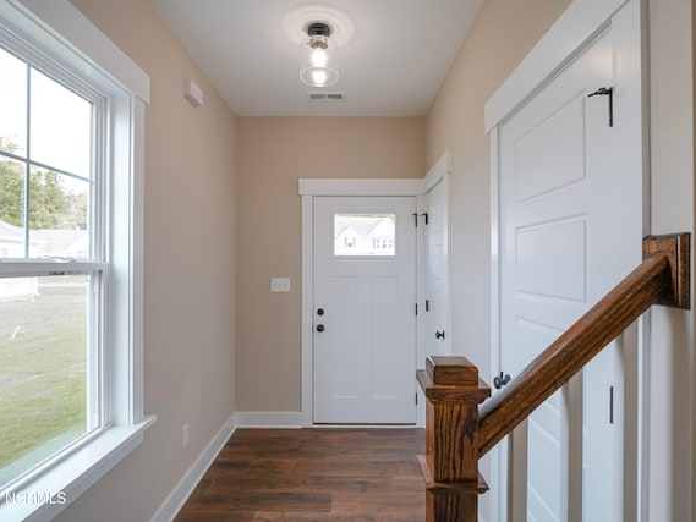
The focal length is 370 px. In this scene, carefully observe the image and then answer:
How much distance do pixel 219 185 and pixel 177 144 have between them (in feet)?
2.26

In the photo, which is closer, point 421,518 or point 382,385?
point 421,518

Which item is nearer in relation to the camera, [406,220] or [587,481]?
[587,481]

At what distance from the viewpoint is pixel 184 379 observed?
2.21m

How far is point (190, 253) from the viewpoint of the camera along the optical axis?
2.30 m

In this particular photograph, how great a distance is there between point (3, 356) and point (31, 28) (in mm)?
1045

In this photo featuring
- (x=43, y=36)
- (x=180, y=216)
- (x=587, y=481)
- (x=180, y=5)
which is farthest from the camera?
(x=180, y=216)

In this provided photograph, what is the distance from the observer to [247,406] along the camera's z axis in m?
3.18

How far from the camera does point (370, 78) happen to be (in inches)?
100

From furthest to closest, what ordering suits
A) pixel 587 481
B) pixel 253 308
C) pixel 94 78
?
pixel 253 308 > pixel 94 78 > pixel 587 481

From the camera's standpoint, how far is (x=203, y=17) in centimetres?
191

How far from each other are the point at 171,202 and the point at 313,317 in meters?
1.53

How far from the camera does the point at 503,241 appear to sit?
5.26 ft

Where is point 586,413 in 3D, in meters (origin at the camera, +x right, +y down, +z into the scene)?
(0.66, 0.42, 1.04)

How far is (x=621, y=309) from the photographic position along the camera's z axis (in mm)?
704

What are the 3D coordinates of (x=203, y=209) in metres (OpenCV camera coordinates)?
(-0.97, -0.35, 2.52)

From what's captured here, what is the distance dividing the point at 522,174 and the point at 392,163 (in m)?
1.86

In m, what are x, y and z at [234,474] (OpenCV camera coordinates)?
(-0.74, 1.39, 2.43)

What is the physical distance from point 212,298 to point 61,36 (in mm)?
1760

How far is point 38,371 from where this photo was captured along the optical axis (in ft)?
4.33

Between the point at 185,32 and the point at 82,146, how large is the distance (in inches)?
37.3

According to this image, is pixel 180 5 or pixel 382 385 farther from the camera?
pixel 382 385

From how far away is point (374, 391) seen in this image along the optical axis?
3191mm
